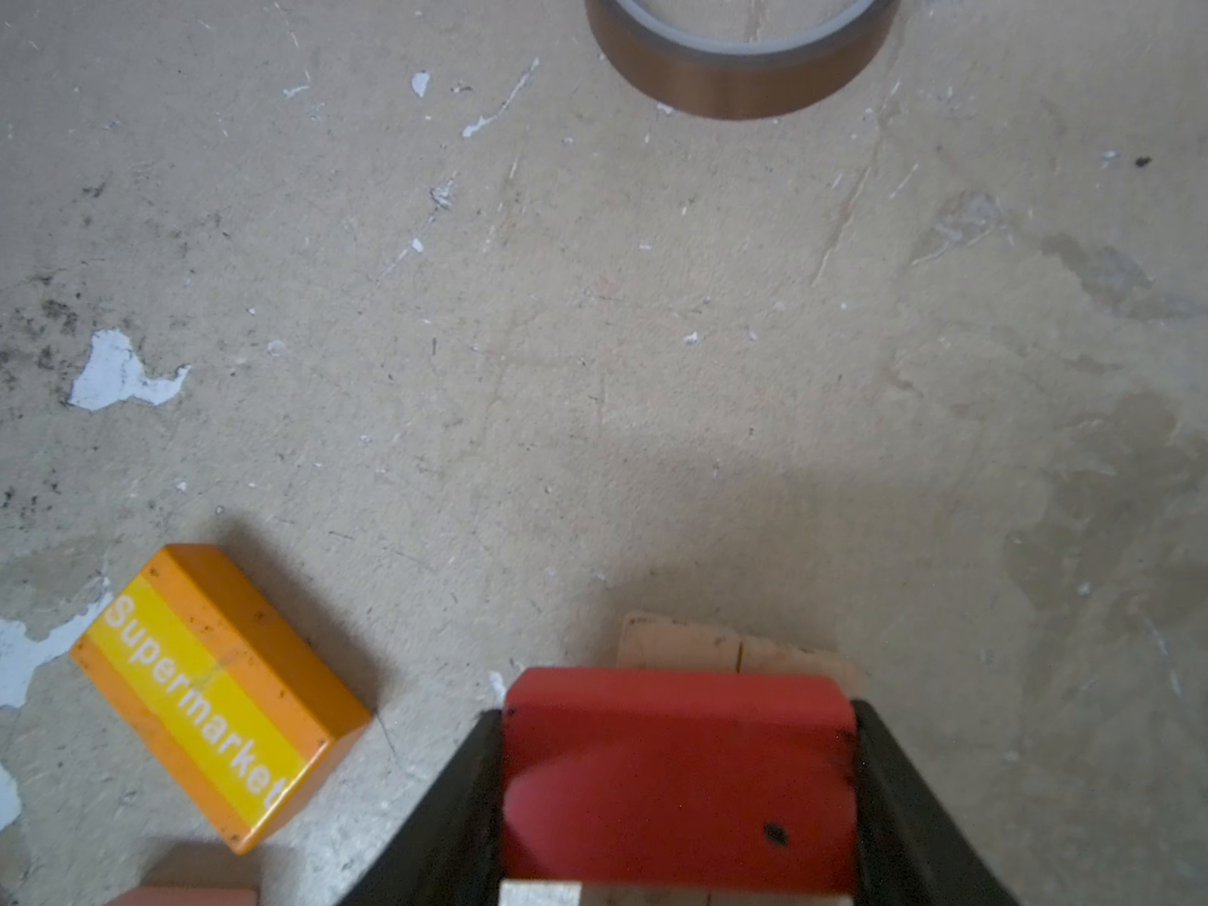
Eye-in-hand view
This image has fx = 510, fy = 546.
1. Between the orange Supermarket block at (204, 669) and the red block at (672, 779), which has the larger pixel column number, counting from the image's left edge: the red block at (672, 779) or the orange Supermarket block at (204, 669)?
the red block
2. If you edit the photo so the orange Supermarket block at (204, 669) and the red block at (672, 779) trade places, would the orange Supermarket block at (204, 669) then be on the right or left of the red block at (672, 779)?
right
